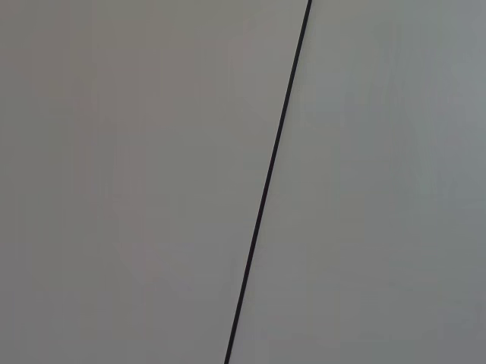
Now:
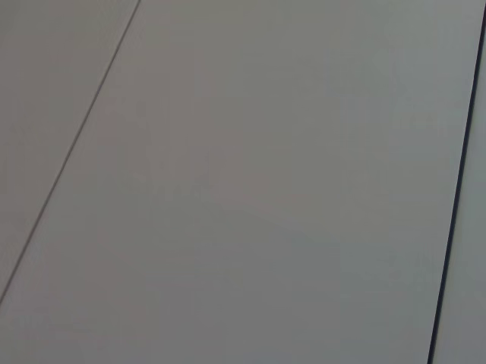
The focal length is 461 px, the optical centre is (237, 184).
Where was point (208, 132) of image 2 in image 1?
[42, 26]
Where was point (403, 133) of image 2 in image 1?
[243, 44]
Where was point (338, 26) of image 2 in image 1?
out of view
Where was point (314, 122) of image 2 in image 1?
[158, 26]
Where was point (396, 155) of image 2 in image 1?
[235, 64]
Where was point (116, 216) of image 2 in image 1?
out of view
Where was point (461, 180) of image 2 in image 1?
[289, 92]
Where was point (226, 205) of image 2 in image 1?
[61, 106]
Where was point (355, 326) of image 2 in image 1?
[187, 222]
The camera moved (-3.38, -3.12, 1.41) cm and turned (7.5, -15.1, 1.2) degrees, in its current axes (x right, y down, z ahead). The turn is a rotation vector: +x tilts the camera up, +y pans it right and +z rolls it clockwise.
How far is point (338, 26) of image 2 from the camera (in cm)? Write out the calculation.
Same point in image 1: out of view, so can't triangulate
Depth ≈ 50.0 cm
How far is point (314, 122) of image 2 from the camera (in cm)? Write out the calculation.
Same point in image 1: (158, 26)
Lens distortion: small
With the camera's turn undone = (158, 26) rotated by (-7.5, 15.1, -1.2) degrees = (279, 93)
Disparity in x = 279 - 314 = -35 px
Pixels from centre = 279 - 237 = 42 px
Depth = (focal length · move right - pixels from centre · move ahead) / disparity = (461 · (-3.38) - 42 · 1.41) / (-35) = (-1558.18 - 59.22) / (-35) = -1617.4 / (-35) = 46.2 cm
